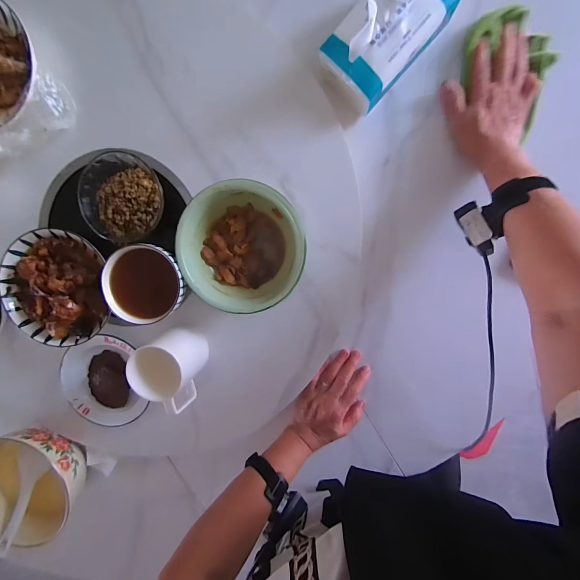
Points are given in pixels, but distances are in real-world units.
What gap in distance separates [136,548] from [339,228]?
75.1cm

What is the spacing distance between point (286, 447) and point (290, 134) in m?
0.472

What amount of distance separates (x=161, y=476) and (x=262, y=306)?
0.430 meters

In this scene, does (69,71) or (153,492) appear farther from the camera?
(153,492)

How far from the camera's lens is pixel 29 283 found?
1.548 feet

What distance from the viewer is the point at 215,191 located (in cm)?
42.2

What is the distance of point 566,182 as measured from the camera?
19.98 inches

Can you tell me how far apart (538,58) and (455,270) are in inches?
11.70

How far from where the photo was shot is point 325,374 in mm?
521

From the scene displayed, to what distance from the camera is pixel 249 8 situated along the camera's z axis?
45.4 cm

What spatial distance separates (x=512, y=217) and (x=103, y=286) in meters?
0.535

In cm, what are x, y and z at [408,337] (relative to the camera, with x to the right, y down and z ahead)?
(18.9, 7.5, 50.6)

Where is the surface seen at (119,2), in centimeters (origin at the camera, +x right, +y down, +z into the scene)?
(-24.2, -40.8, 45.0)

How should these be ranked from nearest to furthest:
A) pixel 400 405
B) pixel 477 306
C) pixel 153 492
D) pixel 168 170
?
pixel 477 306
pixel 168 170
pixel 400 405
pixel 153 492

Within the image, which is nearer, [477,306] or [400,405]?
[477,306]

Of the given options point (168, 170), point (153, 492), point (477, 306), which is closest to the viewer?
point (477, 306)

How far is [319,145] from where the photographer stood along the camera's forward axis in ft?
1.483

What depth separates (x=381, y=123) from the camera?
18.39 inches

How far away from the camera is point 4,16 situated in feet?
1.437

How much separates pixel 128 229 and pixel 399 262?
1.320ft

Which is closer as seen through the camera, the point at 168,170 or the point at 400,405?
the point at 168,170

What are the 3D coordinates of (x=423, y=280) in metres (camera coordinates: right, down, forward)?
(0.199, -0.014, 0.472)

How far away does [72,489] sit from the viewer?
21.17 inches
